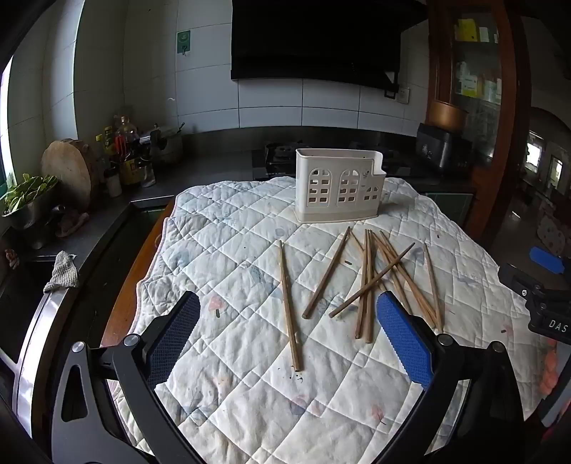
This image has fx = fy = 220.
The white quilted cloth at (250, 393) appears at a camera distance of 0.186 m.
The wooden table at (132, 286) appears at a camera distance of 0.310 m.
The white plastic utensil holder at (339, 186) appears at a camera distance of 0.425 m.
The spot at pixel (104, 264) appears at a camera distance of 0.447 m.
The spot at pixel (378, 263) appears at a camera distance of 0.361 m.
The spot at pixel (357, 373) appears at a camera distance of 0.204 m.
